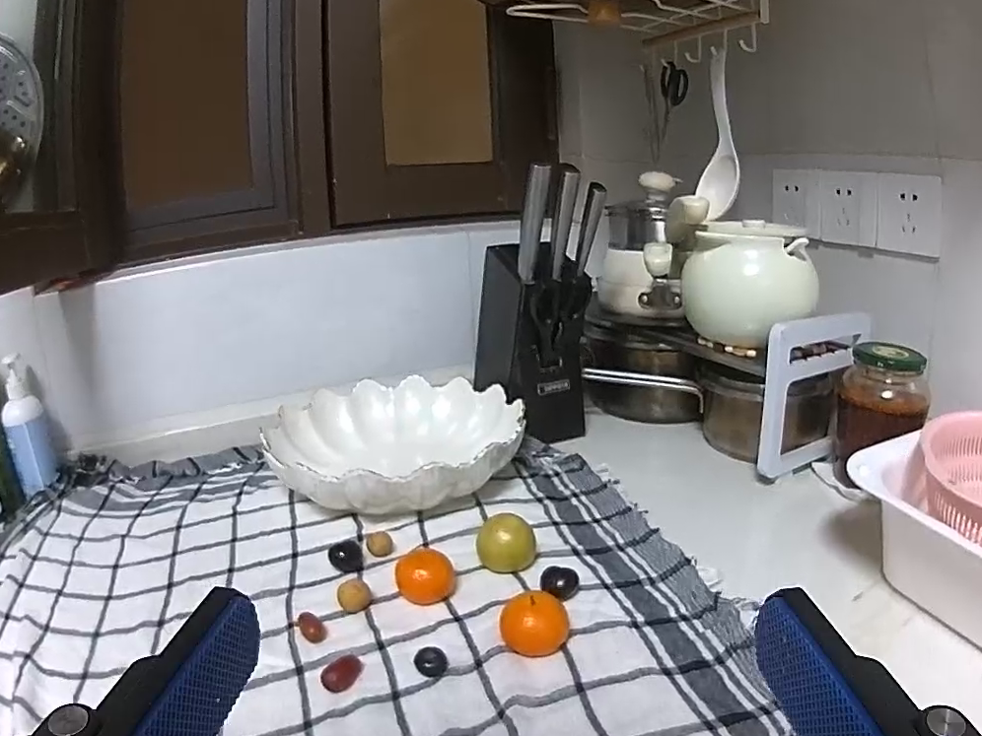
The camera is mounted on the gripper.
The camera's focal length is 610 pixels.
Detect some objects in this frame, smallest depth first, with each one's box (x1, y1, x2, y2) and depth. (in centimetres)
orange tangerine: [394, 547, 456, 605], 43.7 cm
green round fruit: [476, 513, 537, 573], 46.9 cm
glass jar: [835, 341, 930, 462], 51.8 cm
black knife block: [474, 243, 591, 442], 69.0 cm
white scalloped bowl: [261, 376, 525, 515], 71.9 cm

